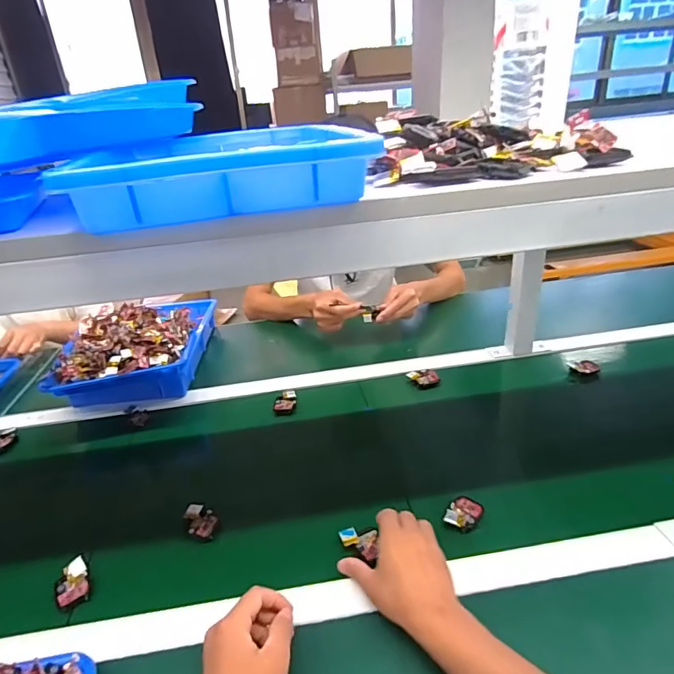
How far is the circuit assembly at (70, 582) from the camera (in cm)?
54.0
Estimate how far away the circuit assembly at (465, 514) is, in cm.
58.6
